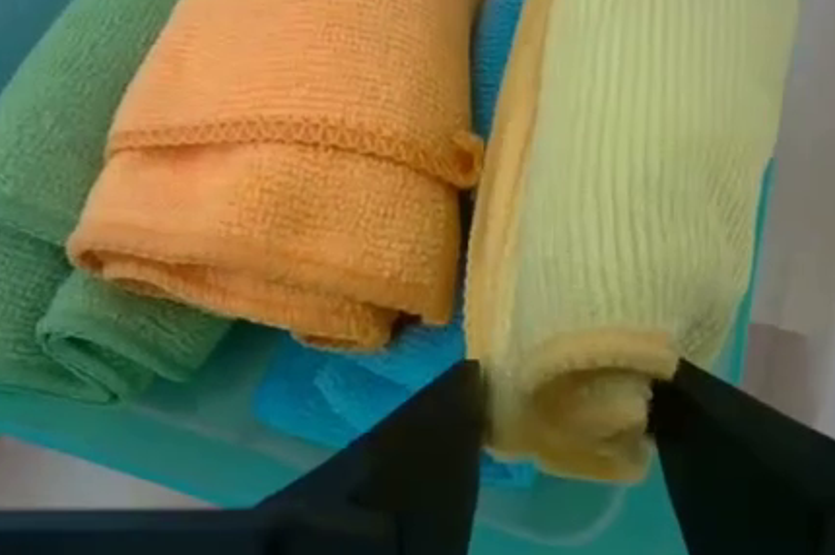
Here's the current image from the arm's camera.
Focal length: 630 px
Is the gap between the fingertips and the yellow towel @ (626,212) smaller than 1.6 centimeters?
No
